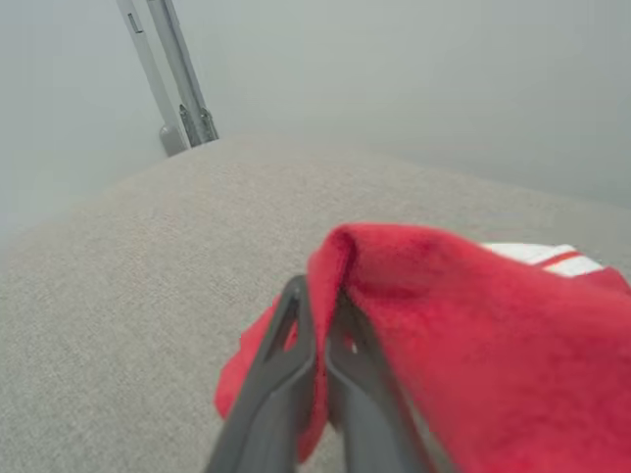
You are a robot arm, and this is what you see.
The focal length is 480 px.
[INFO] camera-nearest of the point at (x=604, y=34) and the point at (x=13, y=431): the point at (x=13, y=431)
[INFO] range the point at (x=98, y=93) to the point at (x=13, y=431): 78.0cm
[INFO] the point at (x=255, y=153) distance from lens: 51.5cm
[INFO] line length the point at (x=55, y=281) to the point at (x=173, y=207): 11.6cm
[INFO] the point at (x=173, y=207) distance from lens: 42.8cm
[INFO] the point at (x=98, y=93) distance to camera: 88.9cm
[INFO] nearest pick (the point at (x=55, y=281), the point at (x=460, y=78)): the point at (x=55, y=281)
